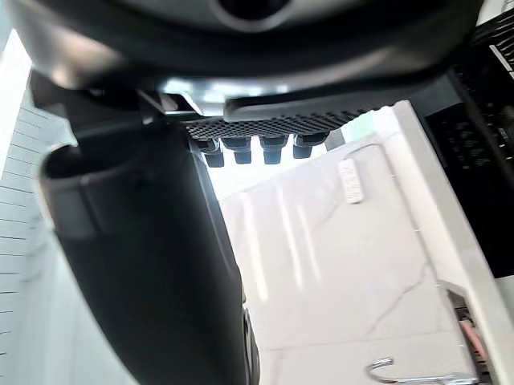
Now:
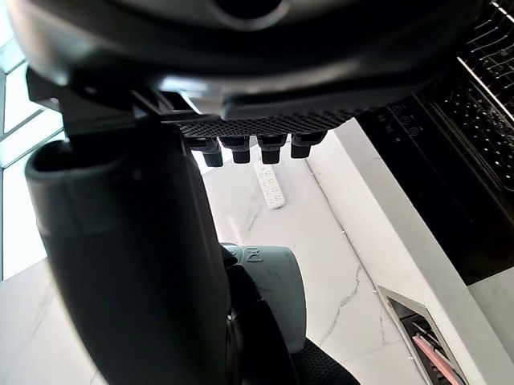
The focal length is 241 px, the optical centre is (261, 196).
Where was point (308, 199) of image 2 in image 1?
[386, 198]
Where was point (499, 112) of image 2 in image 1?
out of view
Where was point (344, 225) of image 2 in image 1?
[417, 226]
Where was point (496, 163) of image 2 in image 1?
out of view
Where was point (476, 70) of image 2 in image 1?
out of view
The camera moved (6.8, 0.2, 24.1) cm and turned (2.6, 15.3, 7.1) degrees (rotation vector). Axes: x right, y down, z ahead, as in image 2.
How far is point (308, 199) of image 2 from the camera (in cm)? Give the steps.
Match in image 1: (386, 198)
Lens distortion: small
Without the rotation = (386, 198) rotated by (-2.6, -15.3, -7.1) degrees = (313, 198)
Disparity in x = 313 − 308 = 5 px, too small to triangulate
Depth by eye ≈ 93.6 cm
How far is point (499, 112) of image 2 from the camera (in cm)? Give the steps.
Match in image 1: out of view, so can't triangulate
Depth by eye ≈ 37.9 cm
